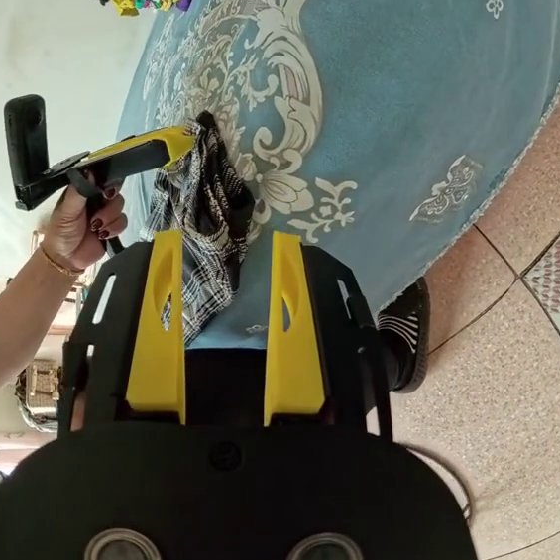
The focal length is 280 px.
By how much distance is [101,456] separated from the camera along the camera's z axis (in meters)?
0.042

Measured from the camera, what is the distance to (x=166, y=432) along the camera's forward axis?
49mm

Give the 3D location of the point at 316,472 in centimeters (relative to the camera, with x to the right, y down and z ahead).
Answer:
(0.9, 3.8, 4.9)

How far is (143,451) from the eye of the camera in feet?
0.148

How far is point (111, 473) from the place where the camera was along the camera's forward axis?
4.0 centimetres

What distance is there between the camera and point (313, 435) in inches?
2.17

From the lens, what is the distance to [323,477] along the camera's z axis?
0.049 metres

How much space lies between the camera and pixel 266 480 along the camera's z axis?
4.7 centimetres

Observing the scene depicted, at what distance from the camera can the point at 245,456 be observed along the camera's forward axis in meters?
0.049

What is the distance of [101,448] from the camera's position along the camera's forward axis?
0.043 m
